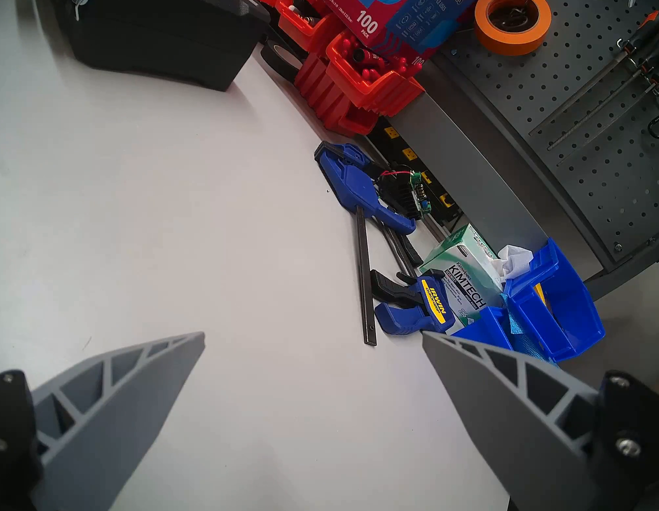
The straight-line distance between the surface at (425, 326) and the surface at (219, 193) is 26 cm.
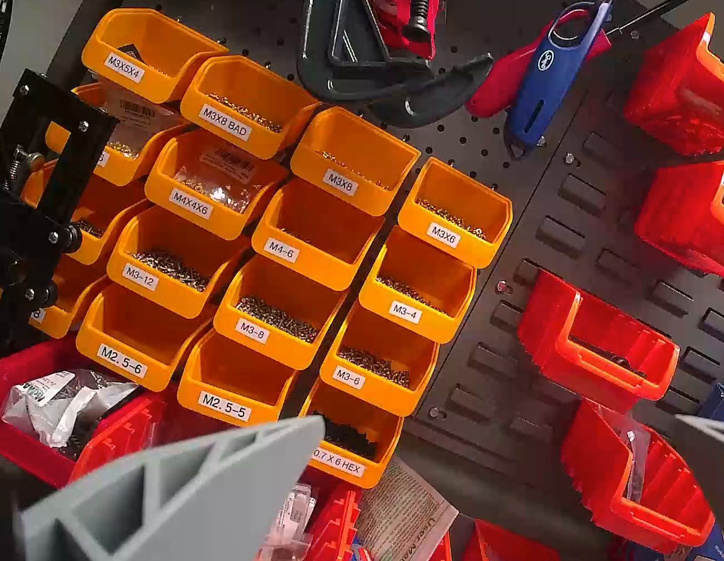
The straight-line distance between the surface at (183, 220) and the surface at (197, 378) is 14 cm.
